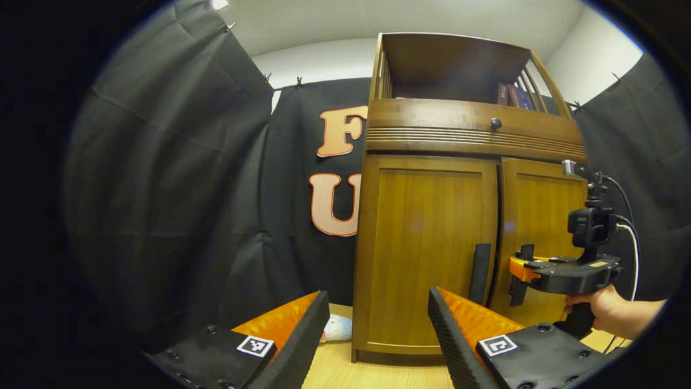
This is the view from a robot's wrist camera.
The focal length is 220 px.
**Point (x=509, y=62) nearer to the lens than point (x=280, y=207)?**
Yes.

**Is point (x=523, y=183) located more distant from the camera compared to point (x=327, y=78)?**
No.

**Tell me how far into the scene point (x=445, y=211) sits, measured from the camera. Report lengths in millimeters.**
About 383 mm.

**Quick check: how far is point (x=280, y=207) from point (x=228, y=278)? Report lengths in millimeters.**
About 486 mm.

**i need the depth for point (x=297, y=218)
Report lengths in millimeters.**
About 1055 mm.

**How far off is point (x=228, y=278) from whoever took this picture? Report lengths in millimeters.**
About 793 mm.

